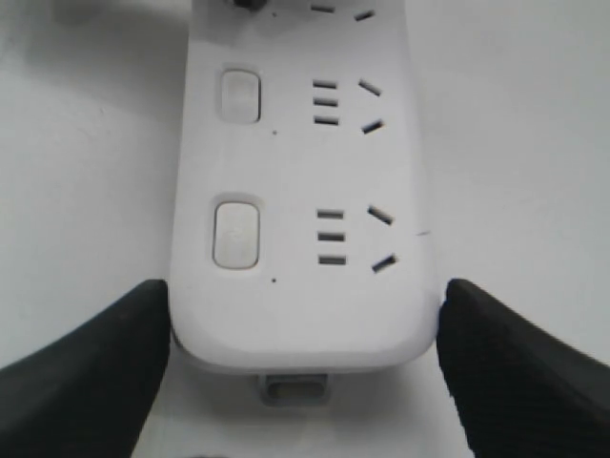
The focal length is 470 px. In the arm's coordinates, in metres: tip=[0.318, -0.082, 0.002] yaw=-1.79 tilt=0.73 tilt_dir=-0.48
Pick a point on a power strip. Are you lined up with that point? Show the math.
Power strip: pixel (305, 316)
Going straight down, the gripper lands at: (309, 332)
Error right in the picture ≈ -0.006 m
Error up in the picture ≈ 0.002 m
Picture right, in the arm's axes = (cos(yaw), sin(yaw)) = (cos(-1.79), sin(-1.79)) = (-0.217, -0.976)
Picture up, in the arm's axes = (-sin(yaw), cos(yaw)) = (0.976, -0.217)
Move = error right × picture right + error up × picture up = -0.006 × (-0.217, -0.976) + 0.002 × (0.976, -0.217) = (0.003, 0.005) m
Goal = tip + move = (0.318, -0.082) + (0.003, 0.005) = (0.321, -0.077) m
Distance to move = √(0.003² + 0.005²) = 0.006 m
Lined up (within 0.02 m)? 0.006 < 0.02, so yes
